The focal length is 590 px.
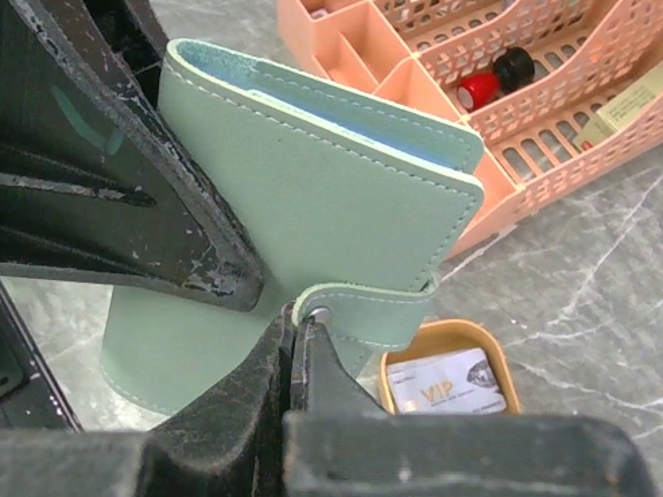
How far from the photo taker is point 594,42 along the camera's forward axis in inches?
20.80

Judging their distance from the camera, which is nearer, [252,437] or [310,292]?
[252,437]

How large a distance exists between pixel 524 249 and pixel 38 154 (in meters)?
0.509

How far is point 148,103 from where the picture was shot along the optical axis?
0.126m

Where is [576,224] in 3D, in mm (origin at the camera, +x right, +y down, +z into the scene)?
(241, -24, 581)

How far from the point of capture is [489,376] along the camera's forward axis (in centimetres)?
48.6

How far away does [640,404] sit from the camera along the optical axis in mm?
510

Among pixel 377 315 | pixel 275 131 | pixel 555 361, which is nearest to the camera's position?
pixel 275 131

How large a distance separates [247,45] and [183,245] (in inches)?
22.56

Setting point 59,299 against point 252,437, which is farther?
point 59,299

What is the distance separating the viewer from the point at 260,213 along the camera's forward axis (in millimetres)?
134

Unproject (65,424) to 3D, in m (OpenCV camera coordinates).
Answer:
(-0.224, 0.148, 0.482)

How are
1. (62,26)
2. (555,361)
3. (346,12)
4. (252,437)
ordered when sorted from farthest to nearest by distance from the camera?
(346,12), (555,361), (62,26), (252,437)

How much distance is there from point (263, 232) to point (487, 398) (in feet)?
1.282

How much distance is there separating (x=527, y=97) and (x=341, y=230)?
1.580ft

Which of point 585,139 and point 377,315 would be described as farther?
point 585,139

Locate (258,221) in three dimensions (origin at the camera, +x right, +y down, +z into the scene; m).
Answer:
(-0.017, -0.006, 0.136)

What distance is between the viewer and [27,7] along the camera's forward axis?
9.6cm

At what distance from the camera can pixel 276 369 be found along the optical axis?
107 mm

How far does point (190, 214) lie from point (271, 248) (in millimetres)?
21

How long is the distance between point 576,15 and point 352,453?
0.717 metres

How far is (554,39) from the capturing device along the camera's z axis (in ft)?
2.141

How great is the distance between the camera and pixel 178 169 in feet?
0.402
